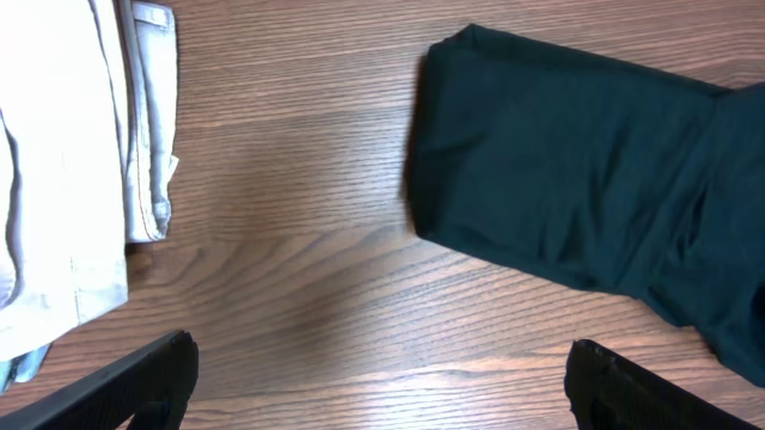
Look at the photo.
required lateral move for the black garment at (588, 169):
Right
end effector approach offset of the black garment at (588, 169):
8.5 inches
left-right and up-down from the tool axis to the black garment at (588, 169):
6.3 inches to the right and 1.1 inches down
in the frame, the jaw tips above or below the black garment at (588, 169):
Below
